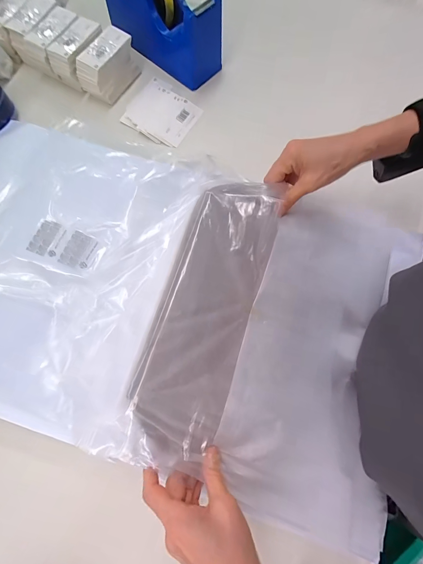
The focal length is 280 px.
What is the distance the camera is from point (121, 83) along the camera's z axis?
1.462 ft

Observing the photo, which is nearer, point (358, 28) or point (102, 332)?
point (102, 332)

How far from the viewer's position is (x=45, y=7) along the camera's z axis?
17.18 inches

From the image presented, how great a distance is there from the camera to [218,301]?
0.303 meters

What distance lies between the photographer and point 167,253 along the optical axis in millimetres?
323

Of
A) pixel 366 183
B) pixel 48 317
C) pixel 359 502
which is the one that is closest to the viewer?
pixel 359 502

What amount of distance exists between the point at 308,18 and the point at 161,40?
0.970 feet

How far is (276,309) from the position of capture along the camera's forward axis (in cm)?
30.9

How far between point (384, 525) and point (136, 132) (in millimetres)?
596

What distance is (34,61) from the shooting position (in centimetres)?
46.1

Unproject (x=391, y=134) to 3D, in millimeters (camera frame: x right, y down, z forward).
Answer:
(190, -156, 299)

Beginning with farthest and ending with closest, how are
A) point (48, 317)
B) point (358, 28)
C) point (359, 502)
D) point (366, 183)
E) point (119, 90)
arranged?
point (358, 28) → point (119, 90) → point (366, 183) → point (48, 317) → point (359, 502)

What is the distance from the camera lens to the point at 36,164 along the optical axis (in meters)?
0.410

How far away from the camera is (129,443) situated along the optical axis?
27.0cm

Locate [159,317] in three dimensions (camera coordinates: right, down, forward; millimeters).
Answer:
(-53, 36, 288)

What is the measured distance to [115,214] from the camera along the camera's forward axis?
393mm

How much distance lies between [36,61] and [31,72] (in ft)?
0.087

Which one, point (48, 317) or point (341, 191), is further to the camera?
point (341, 191)

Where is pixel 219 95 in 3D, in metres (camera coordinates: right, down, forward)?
(0.015, -0.335, 0.509)

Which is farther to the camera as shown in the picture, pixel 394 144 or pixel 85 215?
pixel 85 215

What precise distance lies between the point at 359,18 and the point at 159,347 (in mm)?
693

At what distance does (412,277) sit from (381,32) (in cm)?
59.0

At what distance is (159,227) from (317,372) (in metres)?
0.244
